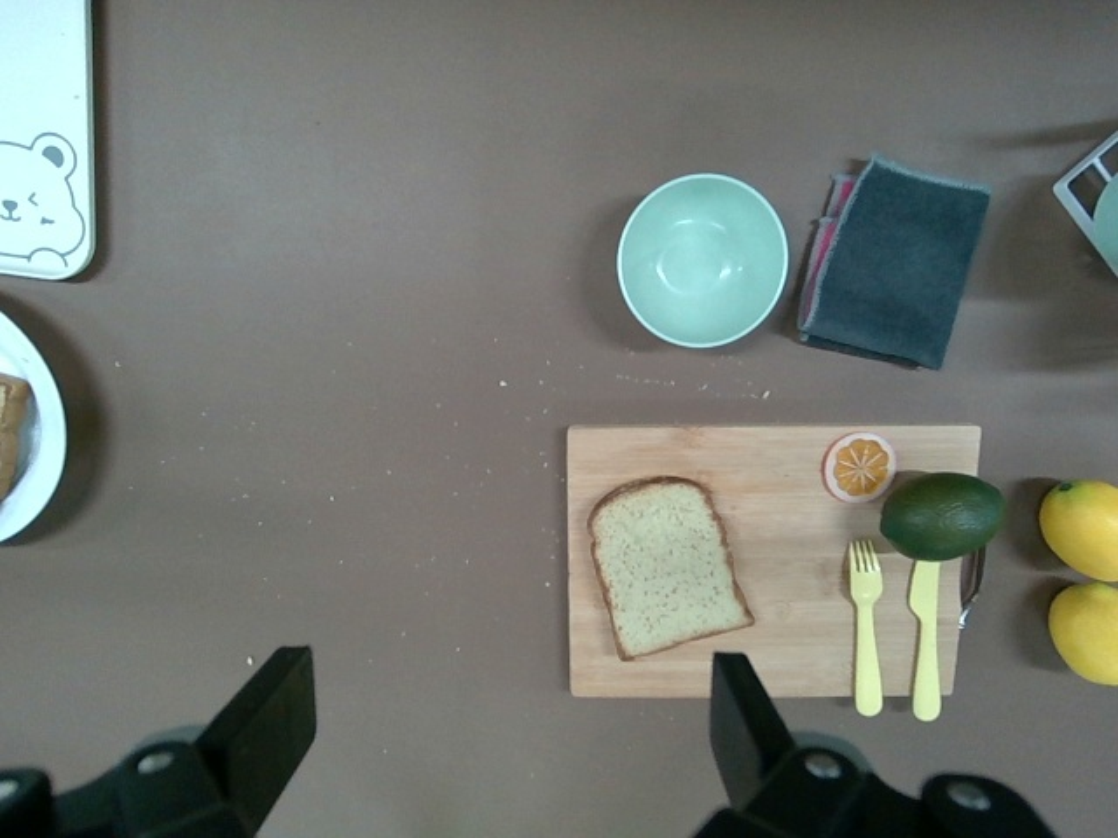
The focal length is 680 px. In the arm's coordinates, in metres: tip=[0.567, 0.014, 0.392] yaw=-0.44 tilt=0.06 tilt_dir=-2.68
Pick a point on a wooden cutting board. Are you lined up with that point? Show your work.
Wooden cutting board: pixel (790, 531)
Where the gripper would land: (562, 417)
Offset right in the picture ≈ 0.184 m
Offset up in the picture ≈ -0.093 m
Picture right, in the arm's axes = (cos(yaw), sin(yaw)) = (cos(-0.44), sin(-0.44)) = (0.905, -0.426)
Picture up, in the arm's axes = (-sin(yaw), cos(yaw)) = (0.426, 0.905)
Move = offset right · picture right + offset up · picture up = 0.184 · (0.905, -0.426) + (-0.093) · (0.426, 0.905) = (0.127, -0.163) m
Goal = tip + move = (0.567, 0.014) + (0.127, -0.163) = (0.694, -0.149) m
Distance to move = √(0.127² + (-0.163)²) = 0.207 m
Lined up (within 0.02 m)? 0.207 ≥ 0.02, so no
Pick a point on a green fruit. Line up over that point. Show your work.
Green fruit: pixel (940, 515)
Where the gripper would land: (562, 417)
Offset right in the picture ≈ 0.274 m
Offset up in the picture ≈ -0.062 m
Picture right, in the arm's axes = (cos(yaw), sin(yaw)) = (cos(-0.44), sin(-0.44)) = (0.905, -0.426)
Picture up, in the arm's axes = (-sin(yaw), cos(yaw)) = (0.426, 0.905)
Move = offset right · picture right + offset up · picture up = 0.274 · (0.905, -0.426) + (-0.062) · (0.426, 0.905) = (0.222, -0.173) m
Goal = tip + move = (0.567, 0.014) + (0.222, -0.173) = (0.789, -0.159) m
Distance to move = √(0.222² + (-0.173)²) = 0.281 m
Lined up already (within 0.02 m)? 0.281 ≥ 0.02, so no
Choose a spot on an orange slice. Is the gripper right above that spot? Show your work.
Orange slice: pixel (860, 463)
Where the gripper would land: (562, 417)
Offset right in the picture ≈ 0.235 m
Offset up in the picture ≈ -0.035 m
Picture right, in the arm's axes = (cos(yaw), sin(yaw)) = (cos(-0.44), sin(-0.44)) = (0.905, -0.426)
Picture up, in the arm's axes = (-sin(yaw), cos(yaw)) = (0.426, 0.905)
Move = offset right · picture right + offset up · picture up = 0.235 · (0.905, -0.426) + (-0.035) · (0.426, 0.905) = (0.198, -0.132) m
Goal = tip + move = (0.567, 0.014) + (0.198, -0.132) = (0.765, -0.118) m
Distance to move = √(0.198² + (-0.132)²) = 0.238 m
Lined up (within 0.02 m)? 0.238 ≥ 0.02, so no
